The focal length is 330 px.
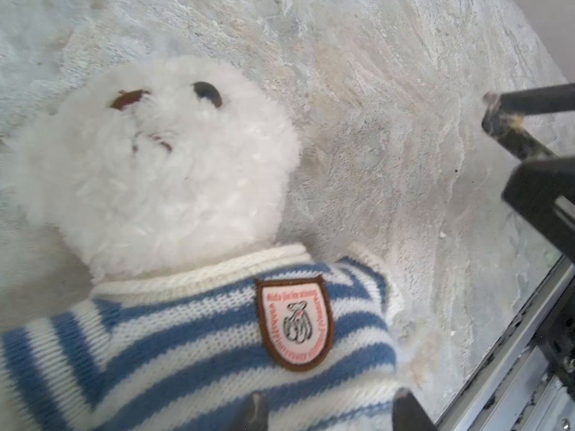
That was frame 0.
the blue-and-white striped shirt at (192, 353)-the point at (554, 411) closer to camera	the blue-and-white striped shirt at (192, 353)
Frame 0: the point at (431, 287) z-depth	27.0 cm
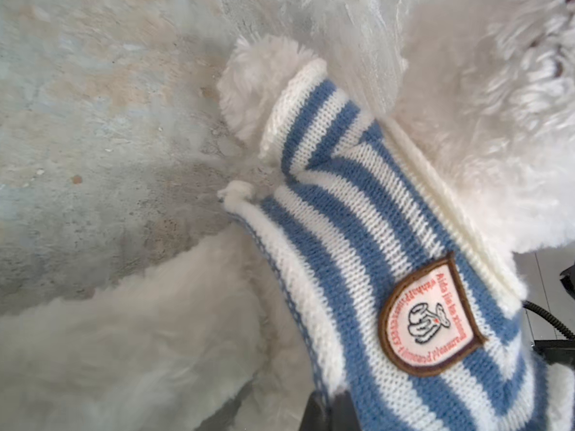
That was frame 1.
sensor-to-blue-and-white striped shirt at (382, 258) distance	10.1 cm
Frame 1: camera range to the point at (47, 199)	14.5 cm
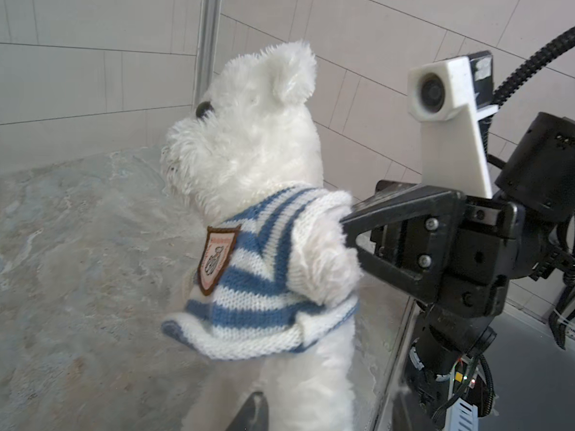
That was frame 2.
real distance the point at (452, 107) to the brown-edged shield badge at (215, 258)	15.1 cm
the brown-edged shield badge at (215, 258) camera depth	15.9 cm
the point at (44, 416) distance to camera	35.1 cm
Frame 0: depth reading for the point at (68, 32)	24.4 cm
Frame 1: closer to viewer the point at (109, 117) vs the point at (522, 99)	the point at (522, 99)
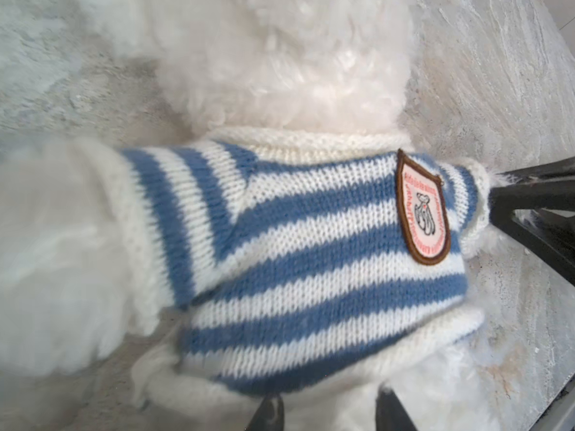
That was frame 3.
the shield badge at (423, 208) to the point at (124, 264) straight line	10.1 cm
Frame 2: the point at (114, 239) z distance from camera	56.5 cm
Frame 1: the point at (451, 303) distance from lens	9.8 cm
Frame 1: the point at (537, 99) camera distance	9.8 cm
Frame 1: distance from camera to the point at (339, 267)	9.8 cm
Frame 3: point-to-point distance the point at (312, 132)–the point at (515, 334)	24.2 cm
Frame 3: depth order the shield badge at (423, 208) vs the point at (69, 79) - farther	the point at (69, 79)
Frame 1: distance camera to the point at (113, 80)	17.3 cm
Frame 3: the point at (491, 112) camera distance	33.1 cm
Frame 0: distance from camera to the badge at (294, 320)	13.2 cm
